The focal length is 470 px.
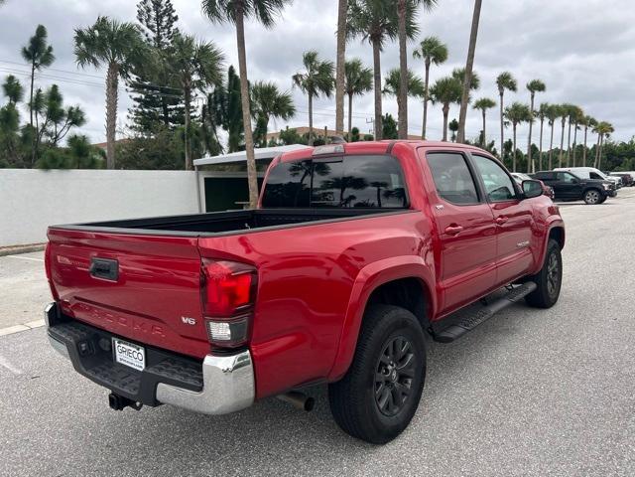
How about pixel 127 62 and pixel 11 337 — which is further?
pixel 127 62

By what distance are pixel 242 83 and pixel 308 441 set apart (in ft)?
46.2

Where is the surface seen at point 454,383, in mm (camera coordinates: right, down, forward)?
(1034, 1086, 3561)

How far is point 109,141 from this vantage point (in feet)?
64.6

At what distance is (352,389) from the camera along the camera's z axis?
259 cm

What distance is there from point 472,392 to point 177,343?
7.21ft

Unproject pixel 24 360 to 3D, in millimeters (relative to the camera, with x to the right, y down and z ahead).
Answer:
(-2666, 1105, 4305)

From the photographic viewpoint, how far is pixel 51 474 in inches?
102

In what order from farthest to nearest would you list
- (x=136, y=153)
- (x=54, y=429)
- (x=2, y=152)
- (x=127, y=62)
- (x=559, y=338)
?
(x=136, y=153) > (x=127, y=62) > (x=2, y=152) > (x=559, y=338) > (x=54, y=429)

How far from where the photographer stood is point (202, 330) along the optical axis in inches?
83.9

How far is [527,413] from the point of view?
3.06 metres

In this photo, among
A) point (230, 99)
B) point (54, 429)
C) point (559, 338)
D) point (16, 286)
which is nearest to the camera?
point (54, 429)

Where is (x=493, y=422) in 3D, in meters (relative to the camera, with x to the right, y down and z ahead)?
(1.10, 1.15, 2.97)

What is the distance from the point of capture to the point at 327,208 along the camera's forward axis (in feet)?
12.6

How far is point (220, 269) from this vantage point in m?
2.03

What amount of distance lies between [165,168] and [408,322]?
32.2m

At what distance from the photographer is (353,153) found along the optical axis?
3674mm

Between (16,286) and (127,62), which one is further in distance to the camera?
(127,62)

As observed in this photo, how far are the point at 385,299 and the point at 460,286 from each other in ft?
2.69

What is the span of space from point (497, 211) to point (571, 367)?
1396mm

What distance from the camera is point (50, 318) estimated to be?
9.82 feet

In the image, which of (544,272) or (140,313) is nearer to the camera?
(140,313)

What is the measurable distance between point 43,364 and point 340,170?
3.12 metres
